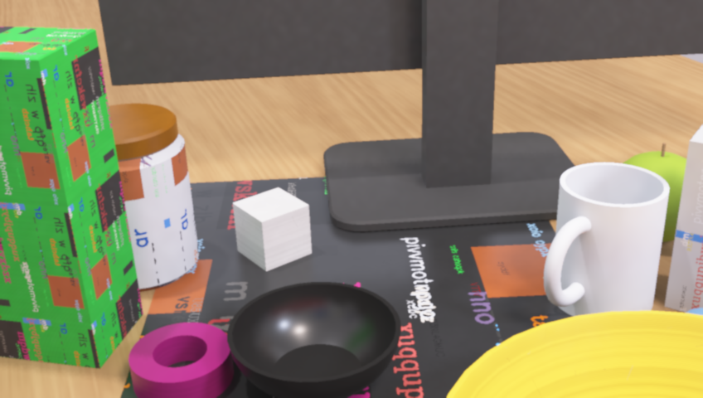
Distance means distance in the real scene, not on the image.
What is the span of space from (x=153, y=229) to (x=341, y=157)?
245mm

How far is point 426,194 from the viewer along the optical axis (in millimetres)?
700

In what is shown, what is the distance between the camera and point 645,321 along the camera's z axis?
47.2cm

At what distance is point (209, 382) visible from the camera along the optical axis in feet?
1.582

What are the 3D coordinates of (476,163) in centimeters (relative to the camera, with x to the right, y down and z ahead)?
(10.4, -2.9, 70.5)

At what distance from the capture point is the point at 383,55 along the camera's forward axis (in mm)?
686

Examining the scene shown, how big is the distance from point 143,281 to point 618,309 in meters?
0.317

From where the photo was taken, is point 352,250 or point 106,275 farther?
point 352,250

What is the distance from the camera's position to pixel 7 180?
1.544 feet

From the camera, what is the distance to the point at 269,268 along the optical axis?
61.8 centimetres

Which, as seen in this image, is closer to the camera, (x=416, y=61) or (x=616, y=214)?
(x=616, y=214)

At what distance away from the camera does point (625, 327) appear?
0.472 metres

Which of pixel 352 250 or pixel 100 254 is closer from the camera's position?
pixel 100 254

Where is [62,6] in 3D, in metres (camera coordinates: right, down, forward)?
(-0.488, -0.326, 1.431)

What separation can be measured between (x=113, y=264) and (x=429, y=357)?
0.665 feet

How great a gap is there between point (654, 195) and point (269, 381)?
27.5 cm

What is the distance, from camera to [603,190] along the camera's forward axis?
57.0cm
